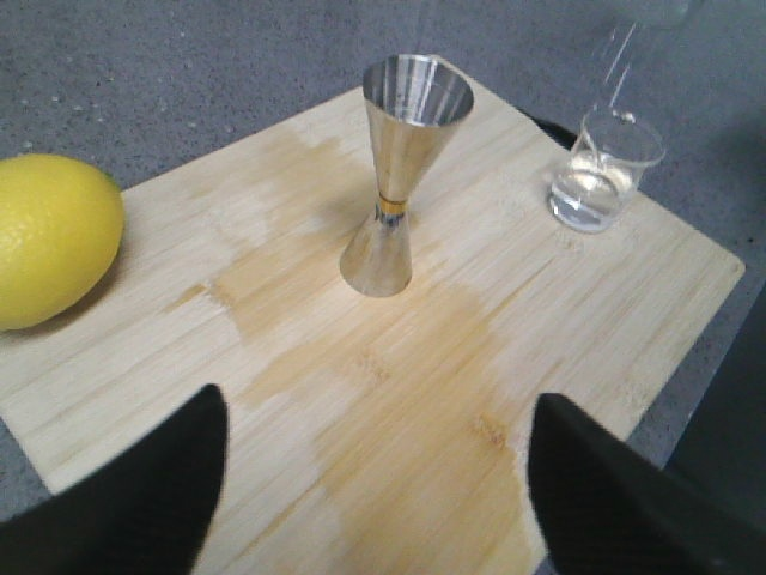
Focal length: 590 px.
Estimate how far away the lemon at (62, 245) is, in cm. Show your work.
Physical size ≈ 6.8 cm
Endpoints: (62, 156), (62, 310)
Size in pixels = 310 − 156 = 154 px
Distance from the camera = focal length × physical size / size in pixels = 590 × 6.8 / 154 = 26.1 cm
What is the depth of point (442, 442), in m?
0.272
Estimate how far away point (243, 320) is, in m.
0.296
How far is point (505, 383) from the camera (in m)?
0.298
